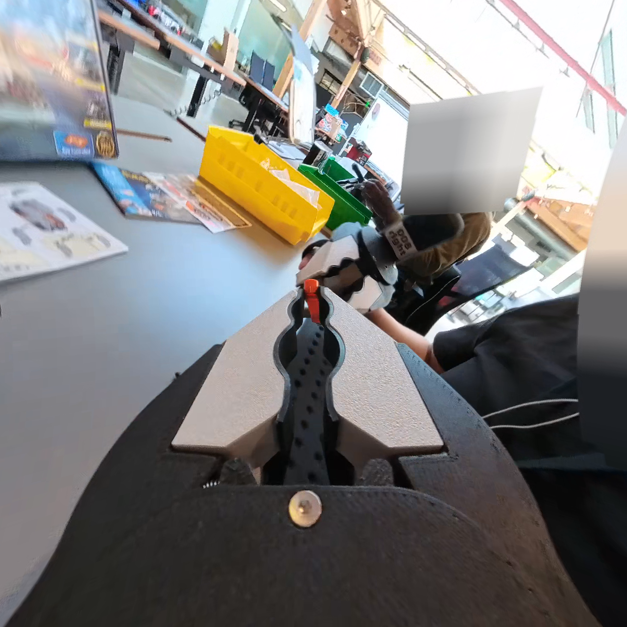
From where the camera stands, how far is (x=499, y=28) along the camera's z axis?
470.6 centimetres

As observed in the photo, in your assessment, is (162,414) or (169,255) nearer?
(162,414)

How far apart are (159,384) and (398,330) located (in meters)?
0.36

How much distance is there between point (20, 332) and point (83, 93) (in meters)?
0.33

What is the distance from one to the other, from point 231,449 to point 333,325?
5.6cm

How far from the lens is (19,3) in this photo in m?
0.28

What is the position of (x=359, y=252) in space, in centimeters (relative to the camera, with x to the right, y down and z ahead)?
(5.1, -6.6, 29.9)

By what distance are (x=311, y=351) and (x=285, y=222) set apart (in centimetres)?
36.0

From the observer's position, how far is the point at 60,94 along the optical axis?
33.1cm

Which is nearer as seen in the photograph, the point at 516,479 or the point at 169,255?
the point at 516,479

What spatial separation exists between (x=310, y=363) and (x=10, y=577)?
0.882 ft

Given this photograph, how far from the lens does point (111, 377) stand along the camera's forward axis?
0.23 meters

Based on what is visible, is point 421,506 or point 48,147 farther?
point 48,147

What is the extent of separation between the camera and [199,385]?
3.15 inches

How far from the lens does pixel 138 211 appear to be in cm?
39.6

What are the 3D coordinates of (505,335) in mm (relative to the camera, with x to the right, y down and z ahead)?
(242, 28, 346)

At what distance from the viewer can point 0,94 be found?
0.922 ft

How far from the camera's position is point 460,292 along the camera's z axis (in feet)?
4.28

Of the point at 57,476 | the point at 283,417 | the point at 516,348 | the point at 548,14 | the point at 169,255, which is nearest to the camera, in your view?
the point at 283,417

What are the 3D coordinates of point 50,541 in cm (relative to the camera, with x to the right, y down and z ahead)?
(-14.4, 12.5, 15.0)

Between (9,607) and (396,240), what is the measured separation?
0.38m

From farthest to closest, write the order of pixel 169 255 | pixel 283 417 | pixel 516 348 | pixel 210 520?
pixel 169 255, pixel 516 348, pixel 283 417, pixel 210 520

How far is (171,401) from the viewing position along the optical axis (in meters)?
0.07
